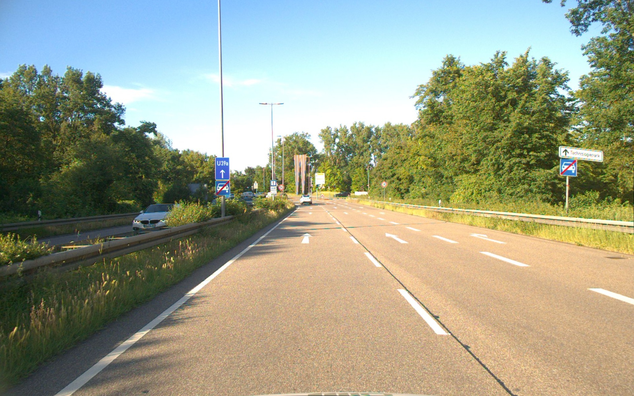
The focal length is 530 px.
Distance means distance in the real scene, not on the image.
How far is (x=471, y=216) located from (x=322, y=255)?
15960 millimetres

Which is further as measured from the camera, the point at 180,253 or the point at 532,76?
the point at 532,76

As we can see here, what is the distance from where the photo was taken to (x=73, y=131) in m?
64.9

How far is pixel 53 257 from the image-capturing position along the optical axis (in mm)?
7022

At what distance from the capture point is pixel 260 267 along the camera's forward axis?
11.8 meters

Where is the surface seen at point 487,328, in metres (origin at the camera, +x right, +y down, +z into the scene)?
(1.99, 1.53, 6.42)

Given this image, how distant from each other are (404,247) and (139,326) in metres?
11.0

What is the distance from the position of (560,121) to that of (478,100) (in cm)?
492

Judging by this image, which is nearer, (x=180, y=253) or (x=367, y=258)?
(x=180, y=253)

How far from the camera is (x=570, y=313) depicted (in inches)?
283

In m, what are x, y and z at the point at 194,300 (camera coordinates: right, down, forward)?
(-1.91, 1.51, 7.97)

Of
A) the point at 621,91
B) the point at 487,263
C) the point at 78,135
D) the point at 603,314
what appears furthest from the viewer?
the point at 78,135

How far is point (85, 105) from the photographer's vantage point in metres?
61.5

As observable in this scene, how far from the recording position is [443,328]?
6.39 m

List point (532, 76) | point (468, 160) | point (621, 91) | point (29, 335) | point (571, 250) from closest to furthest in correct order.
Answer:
point (29, 335)
point (571, 250)
point (621, 91)
point (532, 76)
point (468, 160)

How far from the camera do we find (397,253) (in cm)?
1482

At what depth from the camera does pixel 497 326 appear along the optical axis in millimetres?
6499

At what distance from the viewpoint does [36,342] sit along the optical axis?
502 centimetres

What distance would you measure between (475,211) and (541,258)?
15.6m

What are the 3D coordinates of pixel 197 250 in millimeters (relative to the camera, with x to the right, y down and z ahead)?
(-2902, 1247, 12441)

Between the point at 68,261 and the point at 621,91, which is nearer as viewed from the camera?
the point at 68,261

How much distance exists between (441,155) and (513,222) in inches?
1051

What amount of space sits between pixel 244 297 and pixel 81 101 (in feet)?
197
